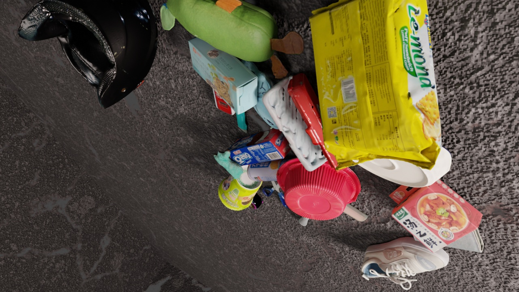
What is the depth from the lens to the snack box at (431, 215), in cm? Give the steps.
Opposite edges: (399, 185), (481, 252)
Actual size across the line of sight: about 19.4 cm
Size in pixels = sqrt((481 - 399)^2 + (252 - 185)^2) = 106 px
Focal length: about 370 px
Depth = focal length * actual size / size in pixels = 370 * 19.4 / 106 = 67.7 cm
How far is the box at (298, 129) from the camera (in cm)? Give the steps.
Opposite edges: (276, 84), (313, 170)
Actual size across the line of sight: about 18.1 cm
Size in pixels = sqrt((313 - 276)^2 + (170 - 84)^2) = 94 px
Depth = focal length * actual size / size in pixels = 370 * 18.1 / 94 = 71.2 cm
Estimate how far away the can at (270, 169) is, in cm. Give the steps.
Opposite edges: (248, 166), (288, 160)
Actual size across the line of sight: about 10.2 cm
Size in pixels = sqrt((288 - 248)^2 + (166 - 160)^2) = 40 px
Depth = focal length * actual size / size in pixels = 370 * 10.2 / 40 = 94.3 cm
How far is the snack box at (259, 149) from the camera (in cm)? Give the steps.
Opposite edges: (230, 152), (288, 142)
Actual size across the line of sight: about 14.4 cm
Size in pixels = sqrt((288 - 230)^2 + (152 - 142)^2) = 59 px
Depth = focal length * actual size / size in pixels = 370 * 14.4 / 59 = 90.3 cm
